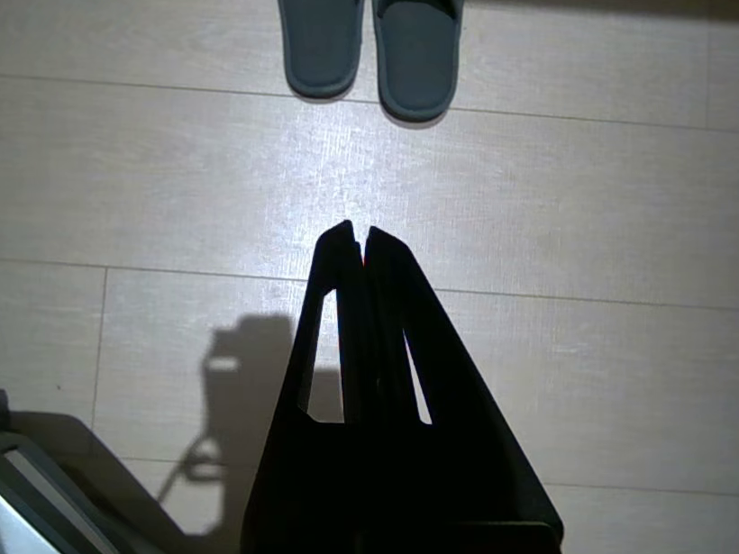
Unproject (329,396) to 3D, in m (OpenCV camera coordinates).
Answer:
(-0.044, 0.123, 0.600)

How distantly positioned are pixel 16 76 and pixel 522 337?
615mm

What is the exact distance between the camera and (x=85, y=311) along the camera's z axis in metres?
0.589

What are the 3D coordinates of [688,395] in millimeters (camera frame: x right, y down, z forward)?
(342, 127, 661)

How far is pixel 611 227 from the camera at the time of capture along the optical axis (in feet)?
2.159

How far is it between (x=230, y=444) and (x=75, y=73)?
433 millimetres

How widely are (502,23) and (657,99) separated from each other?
0.193 meters

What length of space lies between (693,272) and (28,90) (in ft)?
2.469

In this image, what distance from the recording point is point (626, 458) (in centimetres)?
64.9

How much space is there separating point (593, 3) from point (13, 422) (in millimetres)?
778

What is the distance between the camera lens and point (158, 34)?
60.8 cm

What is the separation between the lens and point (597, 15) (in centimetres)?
66.5

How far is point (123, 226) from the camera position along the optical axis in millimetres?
597

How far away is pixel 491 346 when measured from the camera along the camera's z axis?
2.089 ft

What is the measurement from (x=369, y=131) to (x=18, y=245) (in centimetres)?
39.6

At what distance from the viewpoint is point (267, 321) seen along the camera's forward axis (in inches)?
24.04

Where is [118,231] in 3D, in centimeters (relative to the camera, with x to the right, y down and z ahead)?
(-26.9, -5.0, 59.6)

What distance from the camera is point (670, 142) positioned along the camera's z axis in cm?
67.0
